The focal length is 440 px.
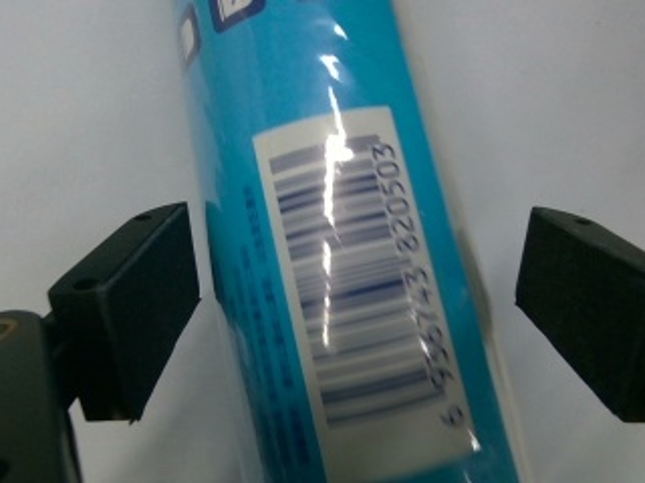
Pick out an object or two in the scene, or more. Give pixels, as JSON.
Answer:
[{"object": "white barcode label", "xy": [359, 292]}]

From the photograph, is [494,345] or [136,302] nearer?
[136,302]

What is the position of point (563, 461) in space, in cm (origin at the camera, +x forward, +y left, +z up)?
(12.1, -6.8, -6.2)

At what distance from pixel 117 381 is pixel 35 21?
13.1 cm

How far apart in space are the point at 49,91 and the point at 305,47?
3.96 inches

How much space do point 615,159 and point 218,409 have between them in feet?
0.47

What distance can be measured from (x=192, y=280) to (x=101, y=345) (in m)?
0.03

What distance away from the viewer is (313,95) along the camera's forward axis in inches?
3.12

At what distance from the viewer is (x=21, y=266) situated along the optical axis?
0.13 meters

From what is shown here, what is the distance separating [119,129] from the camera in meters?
0.14

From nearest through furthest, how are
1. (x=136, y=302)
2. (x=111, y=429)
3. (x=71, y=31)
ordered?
(x=136, y=302)
(x=111, y=429)
(x=71, y=31)

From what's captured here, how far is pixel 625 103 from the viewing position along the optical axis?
140 millimetres

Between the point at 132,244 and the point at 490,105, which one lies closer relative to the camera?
the point at 132,244

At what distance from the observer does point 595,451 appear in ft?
0.40

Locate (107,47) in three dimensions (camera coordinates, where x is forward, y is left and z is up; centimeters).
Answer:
(14.0, 6.9, 6.2)

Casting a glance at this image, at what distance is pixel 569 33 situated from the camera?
14.4cm

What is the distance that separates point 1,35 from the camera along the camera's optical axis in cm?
14.0

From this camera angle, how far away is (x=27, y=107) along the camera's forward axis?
13.6 cm
